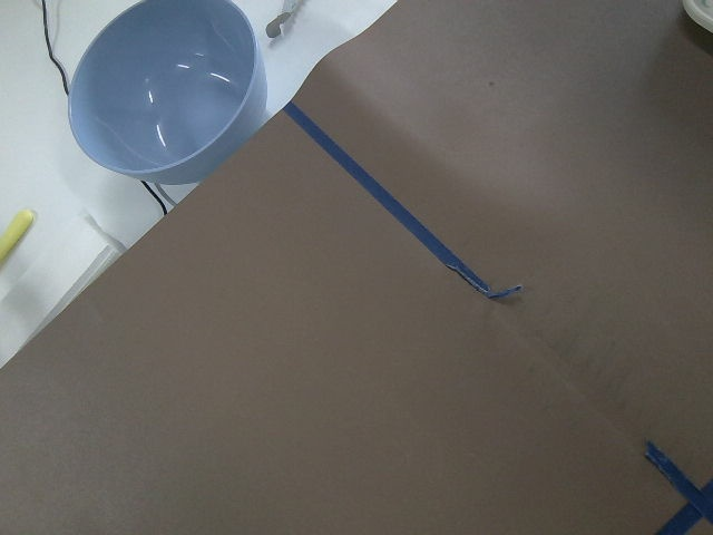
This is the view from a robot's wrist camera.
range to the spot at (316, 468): 35 centimetres
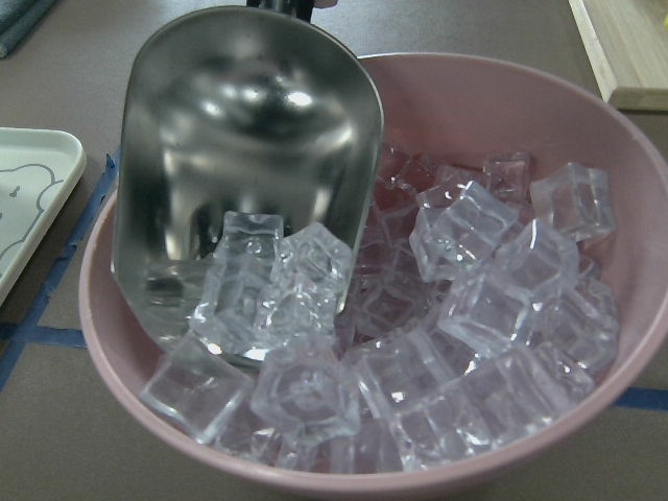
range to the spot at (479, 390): 16 centimetres
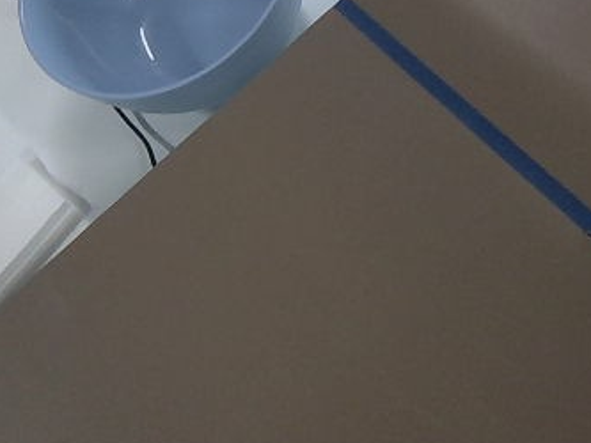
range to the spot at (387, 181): 43 centimetres
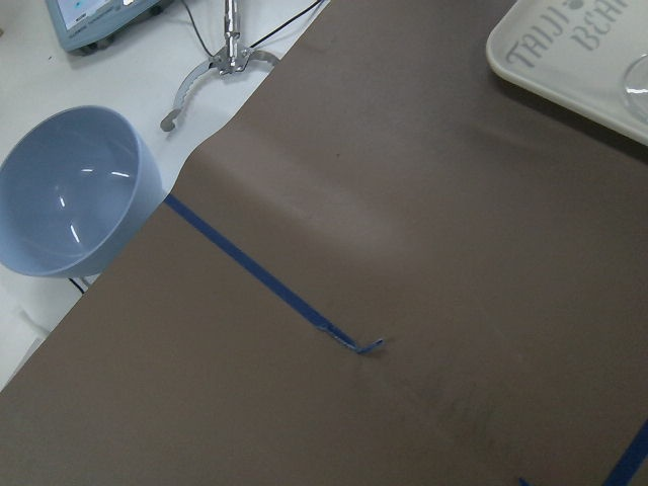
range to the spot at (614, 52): 36 centimetres
